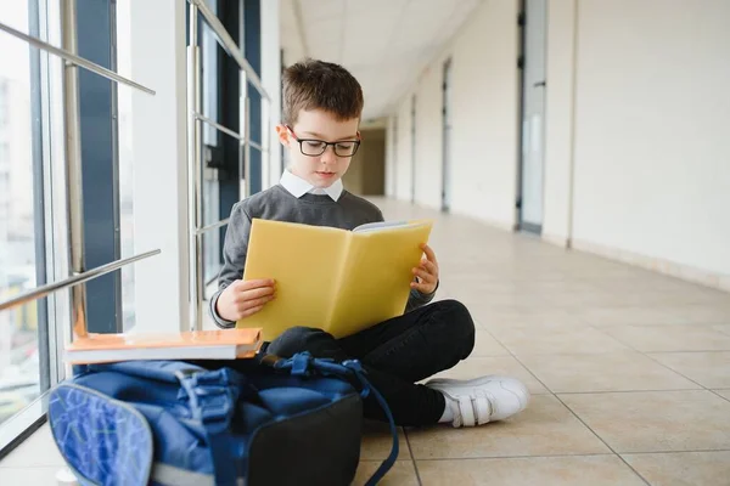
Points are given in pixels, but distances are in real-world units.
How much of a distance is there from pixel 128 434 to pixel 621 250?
10.4ft

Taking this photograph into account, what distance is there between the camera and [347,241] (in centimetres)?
92

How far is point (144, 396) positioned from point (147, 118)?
1.66 feet

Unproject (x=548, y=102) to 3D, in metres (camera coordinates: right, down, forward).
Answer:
(1.26, -0.97, 4.62)

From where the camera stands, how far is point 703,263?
2.70 m

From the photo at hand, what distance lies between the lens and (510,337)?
1.76 meters

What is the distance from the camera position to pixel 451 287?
2629 mm

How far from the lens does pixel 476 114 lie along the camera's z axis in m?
6.89

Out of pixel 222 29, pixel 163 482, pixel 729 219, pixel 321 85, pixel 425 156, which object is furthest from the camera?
pixel 425 156

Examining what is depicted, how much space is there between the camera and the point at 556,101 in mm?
4445

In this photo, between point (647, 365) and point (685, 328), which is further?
point (685, 328)

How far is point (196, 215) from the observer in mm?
1309

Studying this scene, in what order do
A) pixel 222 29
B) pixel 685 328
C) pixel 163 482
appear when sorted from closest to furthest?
pixel 163 482
pixel 222 29
pixel 685 328

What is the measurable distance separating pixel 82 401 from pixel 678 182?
275cm

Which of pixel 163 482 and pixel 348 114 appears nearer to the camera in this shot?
pixel 163 482

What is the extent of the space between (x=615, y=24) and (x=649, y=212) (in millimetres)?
1037

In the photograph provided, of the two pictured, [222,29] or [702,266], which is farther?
[702,266]

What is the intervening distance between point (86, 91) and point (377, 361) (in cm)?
76

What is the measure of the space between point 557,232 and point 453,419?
3.55 m

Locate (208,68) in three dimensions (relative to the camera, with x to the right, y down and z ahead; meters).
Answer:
(-0.71, -0.79, 3.06)

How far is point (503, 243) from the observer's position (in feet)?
14.8

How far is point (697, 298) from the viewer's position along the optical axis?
2.35m

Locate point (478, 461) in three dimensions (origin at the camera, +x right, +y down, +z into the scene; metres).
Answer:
(0.16, 0.31, 0.95)
